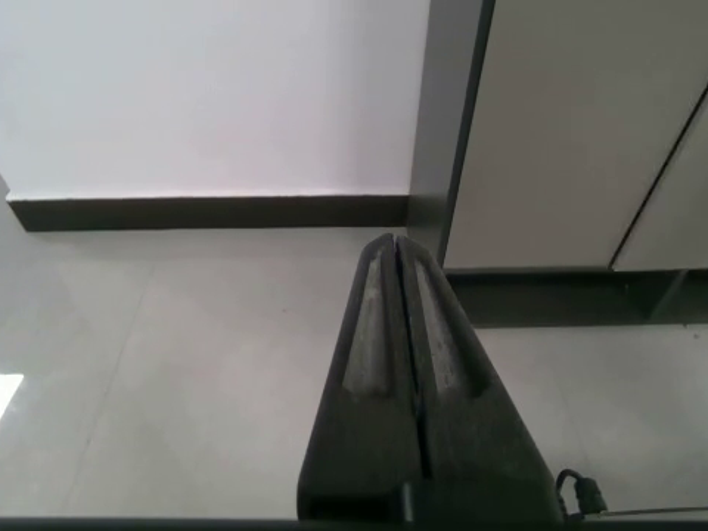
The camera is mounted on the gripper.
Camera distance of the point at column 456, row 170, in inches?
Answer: 20 in
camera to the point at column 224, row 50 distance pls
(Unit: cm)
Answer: 66 cm
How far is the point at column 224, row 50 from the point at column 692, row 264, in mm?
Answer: 695 mm
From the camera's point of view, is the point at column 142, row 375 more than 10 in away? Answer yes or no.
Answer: Yes
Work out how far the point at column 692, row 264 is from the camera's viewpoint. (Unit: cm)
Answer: 64 cm
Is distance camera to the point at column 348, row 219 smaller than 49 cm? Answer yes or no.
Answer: No
